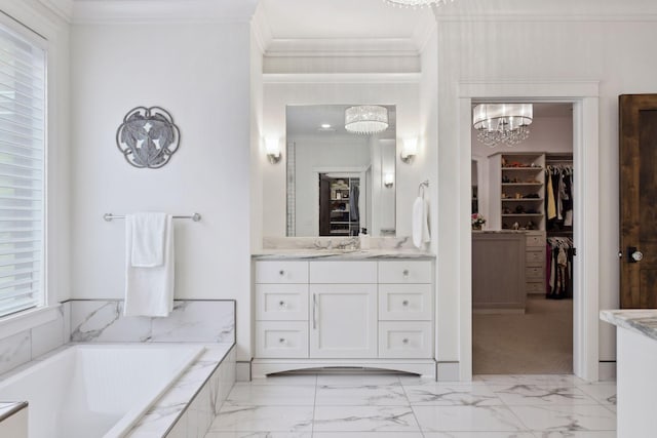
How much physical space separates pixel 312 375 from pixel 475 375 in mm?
1179

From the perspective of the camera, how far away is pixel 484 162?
651 centimetres

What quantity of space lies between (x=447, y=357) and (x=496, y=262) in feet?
7.96

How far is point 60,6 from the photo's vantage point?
2.76 meters

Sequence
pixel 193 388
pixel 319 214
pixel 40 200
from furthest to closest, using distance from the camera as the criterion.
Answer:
pixel 319 214, pixel 40 200, pixel 193 388

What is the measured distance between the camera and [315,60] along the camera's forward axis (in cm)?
350

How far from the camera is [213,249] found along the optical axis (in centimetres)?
295

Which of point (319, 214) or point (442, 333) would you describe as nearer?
point (442, 333)

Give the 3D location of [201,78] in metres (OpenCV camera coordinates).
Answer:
(-0.87, -0.97, 2.94)

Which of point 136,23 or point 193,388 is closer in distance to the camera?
point 193,388

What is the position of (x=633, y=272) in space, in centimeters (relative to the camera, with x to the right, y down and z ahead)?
(207, 36, 289)

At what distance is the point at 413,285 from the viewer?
3.04 m

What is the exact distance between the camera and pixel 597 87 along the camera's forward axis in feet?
9.73

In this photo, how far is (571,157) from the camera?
6633mm

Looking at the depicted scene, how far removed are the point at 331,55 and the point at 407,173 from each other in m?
1.16

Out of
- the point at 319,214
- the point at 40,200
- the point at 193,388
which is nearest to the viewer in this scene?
the point at 193,388

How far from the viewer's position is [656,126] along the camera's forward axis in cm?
292

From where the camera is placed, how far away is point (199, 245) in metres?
2.95

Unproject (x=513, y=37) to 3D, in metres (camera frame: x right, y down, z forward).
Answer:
(1.30, -1.27, 2.98)

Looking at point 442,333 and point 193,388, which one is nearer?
point 193,388

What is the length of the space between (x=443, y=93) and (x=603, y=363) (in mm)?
2187

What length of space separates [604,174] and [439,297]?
144 cm

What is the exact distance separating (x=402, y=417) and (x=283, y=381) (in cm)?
93
